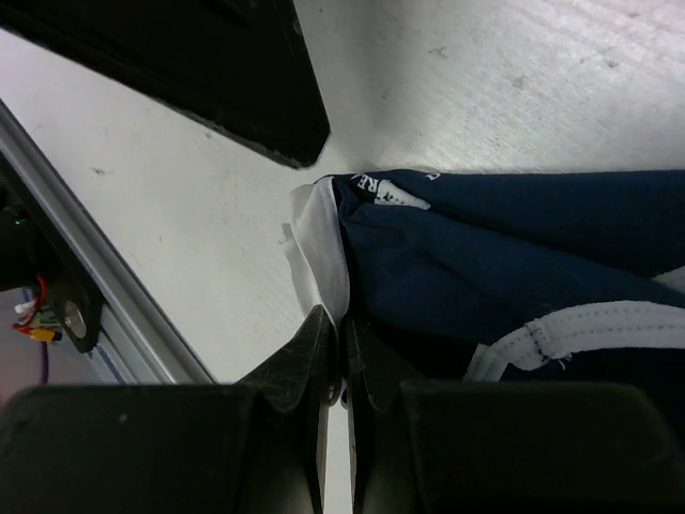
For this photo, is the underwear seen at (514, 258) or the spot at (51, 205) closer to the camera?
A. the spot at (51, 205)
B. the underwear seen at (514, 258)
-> B.
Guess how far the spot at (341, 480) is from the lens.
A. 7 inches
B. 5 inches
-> A.
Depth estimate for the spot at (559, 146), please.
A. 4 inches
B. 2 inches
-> A.
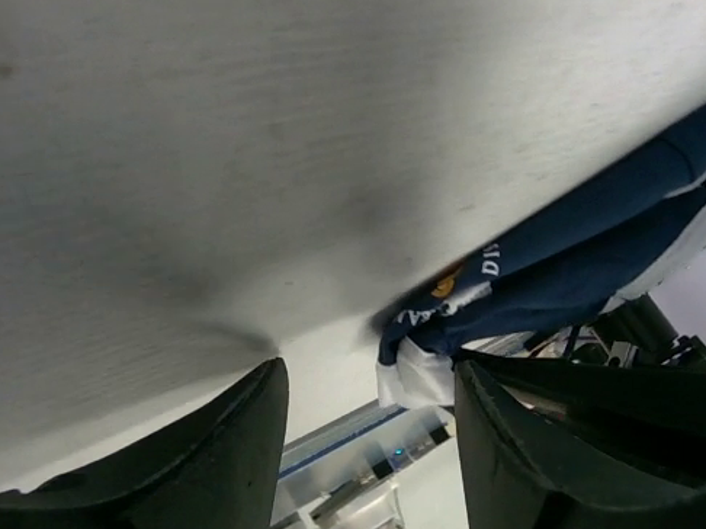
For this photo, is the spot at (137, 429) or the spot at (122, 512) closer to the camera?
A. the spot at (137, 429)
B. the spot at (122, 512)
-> B.
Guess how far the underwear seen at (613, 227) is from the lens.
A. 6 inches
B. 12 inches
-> A.
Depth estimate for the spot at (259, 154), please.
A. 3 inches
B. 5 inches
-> A.
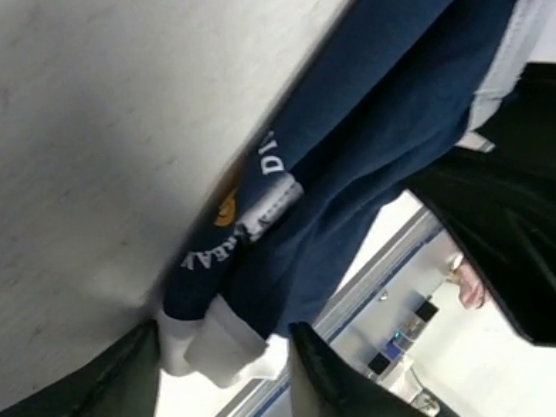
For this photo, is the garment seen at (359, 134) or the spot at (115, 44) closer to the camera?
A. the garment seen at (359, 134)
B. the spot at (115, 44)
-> B.
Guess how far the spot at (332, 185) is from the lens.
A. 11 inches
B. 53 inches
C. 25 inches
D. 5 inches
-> D.
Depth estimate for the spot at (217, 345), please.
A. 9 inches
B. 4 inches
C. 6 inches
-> C.
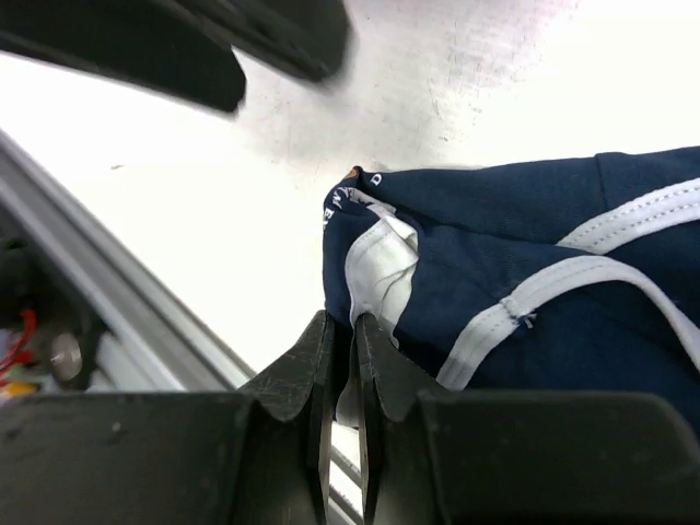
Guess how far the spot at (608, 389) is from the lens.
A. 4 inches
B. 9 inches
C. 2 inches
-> A.
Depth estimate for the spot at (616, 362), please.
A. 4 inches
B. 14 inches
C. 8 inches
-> A.
